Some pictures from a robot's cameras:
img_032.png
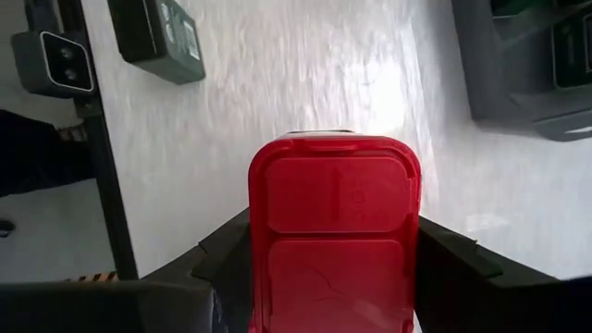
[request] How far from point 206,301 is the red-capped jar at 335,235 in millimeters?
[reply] 37 mm
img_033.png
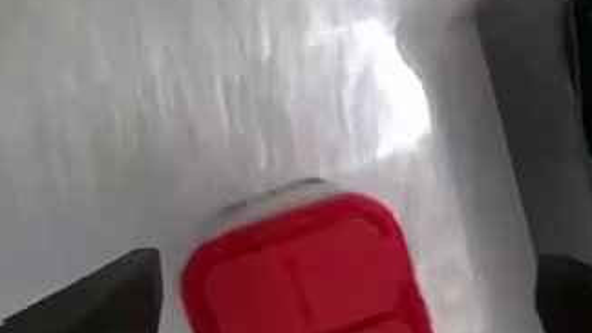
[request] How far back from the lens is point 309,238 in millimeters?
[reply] 108 mm
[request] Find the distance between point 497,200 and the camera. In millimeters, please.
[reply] 204 mm
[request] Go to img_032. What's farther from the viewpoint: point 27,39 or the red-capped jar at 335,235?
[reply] Point 27,39
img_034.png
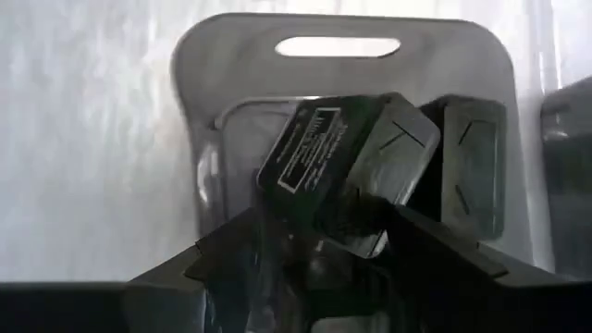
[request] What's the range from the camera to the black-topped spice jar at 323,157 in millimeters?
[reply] 108 mm
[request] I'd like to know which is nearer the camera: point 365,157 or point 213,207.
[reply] Point 365,157
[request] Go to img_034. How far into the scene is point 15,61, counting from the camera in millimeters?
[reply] 169 mm
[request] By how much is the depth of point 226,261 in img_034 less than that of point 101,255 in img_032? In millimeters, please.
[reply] 1125 mm
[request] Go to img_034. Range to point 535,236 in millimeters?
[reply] 217 mm
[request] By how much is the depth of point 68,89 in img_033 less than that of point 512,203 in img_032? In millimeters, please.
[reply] 82 mm
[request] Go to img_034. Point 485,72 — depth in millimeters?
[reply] 218 mm
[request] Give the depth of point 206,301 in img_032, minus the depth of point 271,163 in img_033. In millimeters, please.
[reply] -143 mm
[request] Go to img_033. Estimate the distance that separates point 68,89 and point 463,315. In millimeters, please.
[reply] 155 mm
